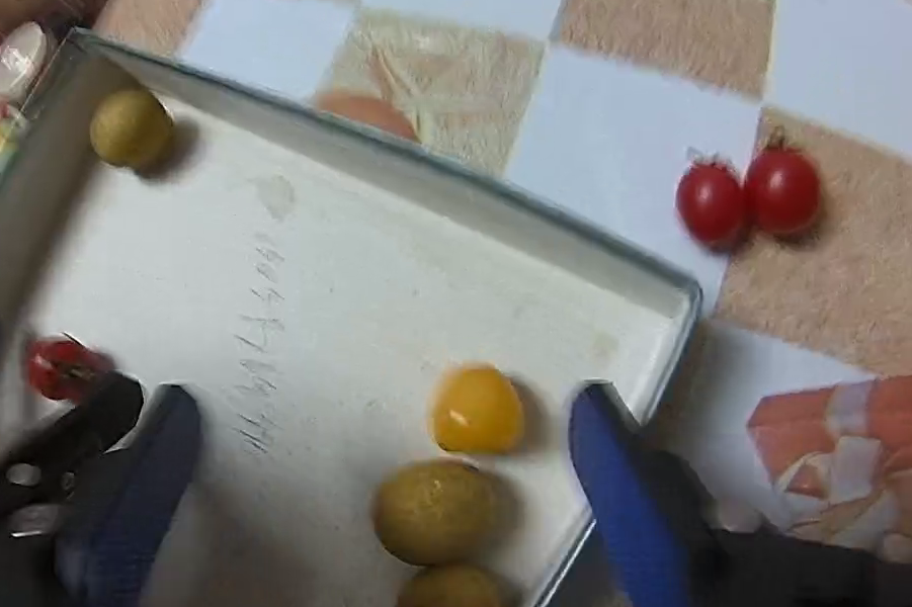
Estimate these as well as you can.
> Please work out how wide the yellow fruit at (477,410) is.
0.021 meters
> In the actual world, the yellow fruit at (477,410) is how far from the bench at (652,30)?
0.120 meters
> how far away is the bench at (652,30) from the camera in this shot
0.165 meters
